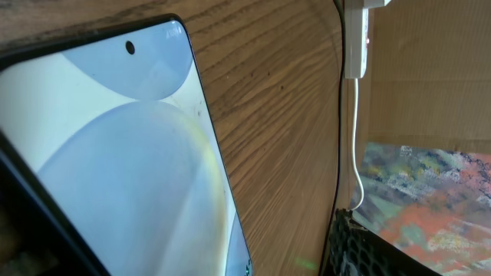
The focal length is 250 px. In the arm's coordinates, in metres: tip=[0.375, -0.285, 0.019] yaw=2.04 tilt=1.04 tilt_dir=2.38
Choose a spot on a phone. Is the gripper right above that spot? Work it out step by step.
Phone: at (115, 180)
Going straight down, the gripper lands at: (196, 211)
Gap right in the image ~ -0.036 m
Gap up in the image ~ 0.024 m
Image right, in the arm's axes = (cos(yaw), sin(yaw)) = (cos(2.04), sin(2.04)) = (-0.452, 0.892)
Image up, in the arm's axes = (-sin(yaw), cos(yaw)) = (-0.892, -0.452)
Move = gap right * image right + gap up * image up = -0.036 * (-0.452, 0.892) + 0.024 * (-0.892, -0.452) = (-0.005, -0.043) m
New position = tip + move = (0.375, -0.285) + (-0.005, -0.043) = (0.370, -0.328) m
Distance to move = sqrt((-0.005)**2 + (-0.043)**2) = 0.043 m
Lined up (within 0.02 m)? 0.043 >= 0.02, so no
